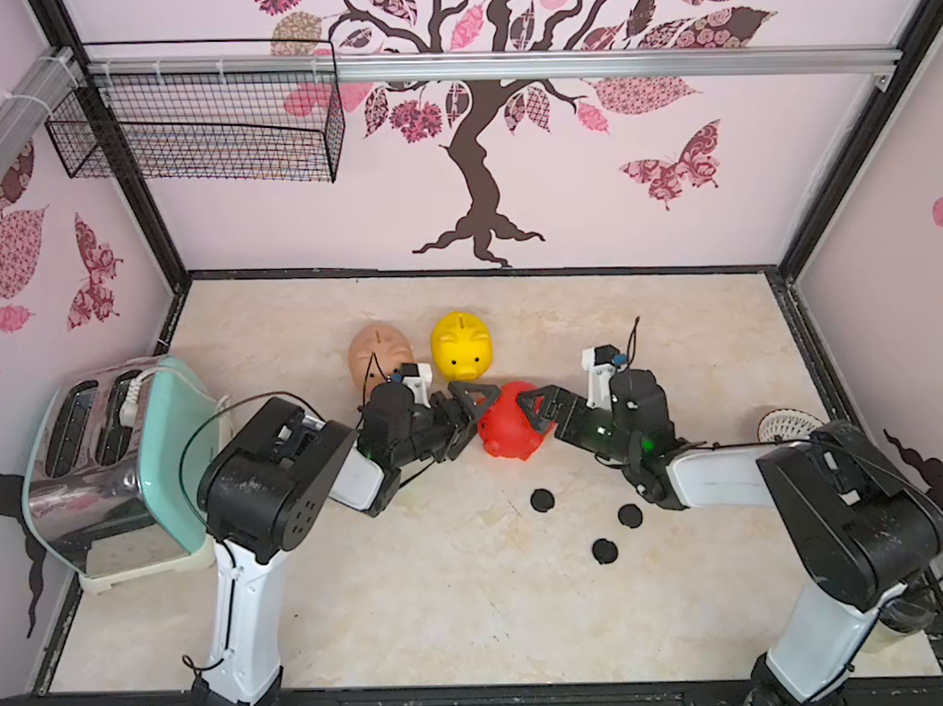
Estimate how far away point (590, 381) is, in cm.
88.1
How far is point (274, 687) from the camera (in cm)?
66.6
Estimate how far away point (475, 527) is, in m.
0.916
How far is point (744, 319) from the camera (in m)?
1.173
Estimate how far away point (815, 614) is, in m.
0.574
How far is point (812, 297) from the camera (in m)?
1.238
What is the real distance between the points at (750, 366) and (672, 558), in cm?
38.4
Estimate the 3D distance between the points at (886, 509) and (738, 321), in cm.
70.5
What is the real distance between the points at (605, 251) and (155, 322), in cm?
86.8
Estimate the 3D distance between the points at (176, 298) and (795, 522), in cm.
112.7
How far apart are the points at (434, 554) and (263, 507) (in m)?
0.403
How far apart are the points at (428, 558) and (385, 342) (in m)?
0.326
